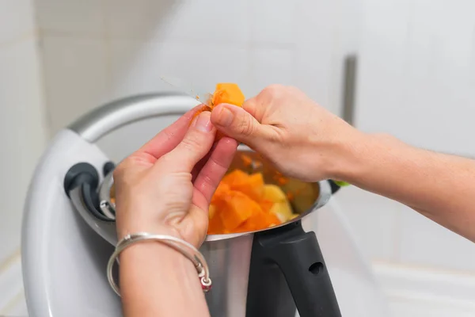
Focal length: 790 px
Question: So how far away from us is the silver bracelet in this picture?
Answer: ~54.0 centimeters

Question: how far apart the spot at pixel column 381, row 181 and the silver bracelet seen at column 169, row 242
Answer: ~17.9 centimeters

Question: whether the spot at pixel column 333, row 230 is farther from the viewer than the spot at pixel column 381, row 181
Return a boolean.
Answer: true

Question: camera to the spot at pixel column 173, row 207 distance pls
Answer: ~55.8 centimeters

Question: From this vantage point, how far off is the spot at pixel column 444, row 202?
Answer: ~60.8 centimeters

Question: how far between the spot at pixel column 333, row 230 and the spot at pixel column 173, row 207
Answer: ~21.9 centimeters

